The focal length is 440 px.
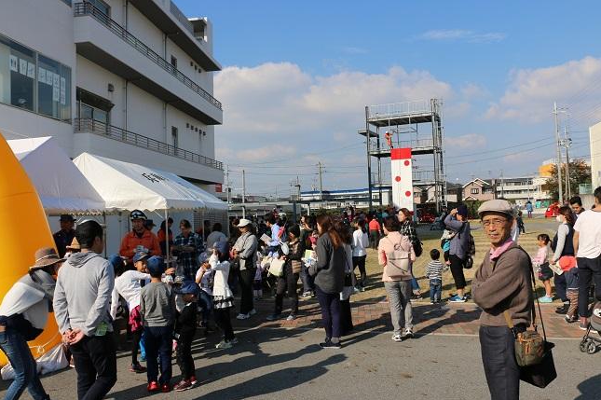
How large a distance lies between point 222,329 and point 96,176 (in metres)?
4.47

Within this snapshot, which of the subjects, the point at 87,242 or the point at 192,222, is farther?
the point at 192,222

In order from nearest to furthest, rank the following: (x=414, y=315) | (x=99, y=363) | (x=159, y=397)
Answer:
1. (x=99, y=363)
2. (x=159, y=397)
3. (x=414, y=315)

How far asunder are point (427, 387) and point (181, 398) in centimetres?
259

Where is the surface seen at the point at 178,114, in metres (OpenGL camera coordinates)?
(-7.28, 5.11, -26.11)

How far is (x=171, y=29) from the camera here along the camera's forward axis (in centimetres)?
2400

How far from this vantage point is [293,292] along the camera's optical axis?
8043mm

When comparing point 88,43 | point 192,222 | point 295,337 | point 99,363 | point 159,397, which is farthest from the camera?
point 192,222

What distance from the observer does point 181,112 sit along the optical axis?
86.9ft

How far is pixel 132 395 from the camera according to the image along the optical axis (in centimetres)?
469

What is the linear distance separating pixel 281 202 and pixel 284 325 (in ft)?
98.0

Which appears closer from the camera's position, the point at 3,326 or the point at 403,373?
the point at 3,326

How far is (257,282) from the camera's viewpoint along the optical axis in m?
10.3

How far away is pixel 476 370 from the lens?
5.09m

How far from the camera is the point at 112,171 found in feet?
29.6

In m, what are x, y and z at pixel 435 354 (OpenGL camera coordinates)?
(1.77, -2.03, -5.74)

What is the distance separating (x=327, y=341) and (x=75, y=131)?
13354 mm

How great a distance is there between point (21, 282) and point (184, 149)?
23.3 m

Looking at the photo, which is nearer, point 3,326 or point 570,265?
point 3,326

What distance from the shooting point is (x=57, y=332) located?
18.6ft

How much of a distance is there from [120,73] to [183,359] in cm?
1746

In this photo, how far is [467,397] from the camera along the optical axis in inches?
171

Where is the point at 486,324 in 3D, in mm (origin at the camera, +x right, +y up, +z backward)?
(1251, -838, -2934)
